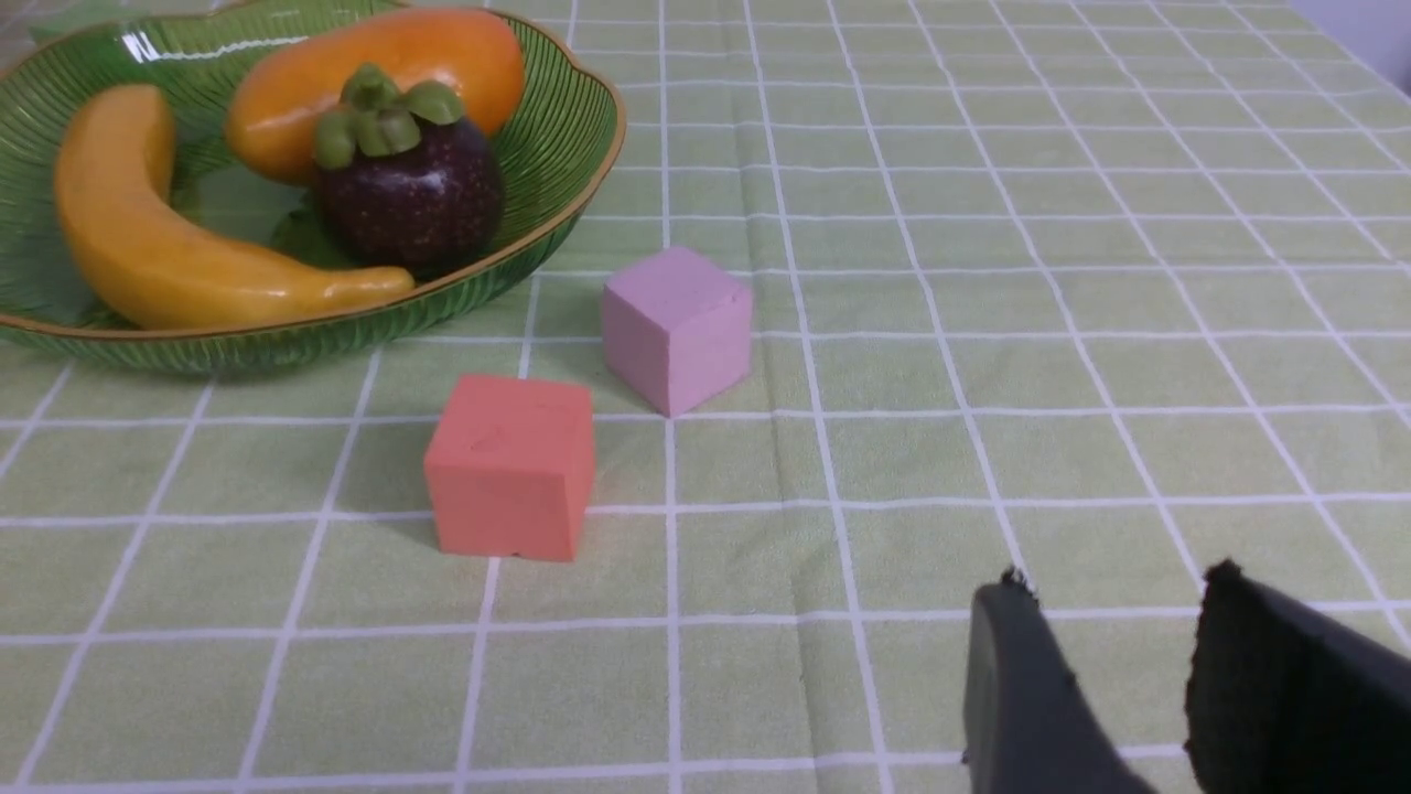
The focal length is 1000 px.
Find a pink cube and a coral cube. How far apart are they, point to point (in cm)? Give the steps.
Pink cube: pixel (677, 328), depth ≈ 30.2 cm
Coral cube: pixel (509, 465), depth ≈ 25.5 cm
Offset across the image ≈ 5.6 cm
Depth offset = 30.2 − 25.5 = 4.7 cm
Total distance = √(offset across the image² + depth offset²) = √(5.6² + 4.7²) = 7.3 cm
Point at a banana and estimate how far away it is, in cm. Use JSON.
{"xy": [155, 244], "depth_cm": 32.2}
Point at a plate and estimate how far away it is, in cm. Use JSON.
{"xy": [552, 165], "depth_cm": 42.2}
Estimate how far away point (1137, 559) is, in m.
0.29
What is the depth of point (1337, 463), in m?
0.32
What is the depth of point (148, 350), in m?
0.29
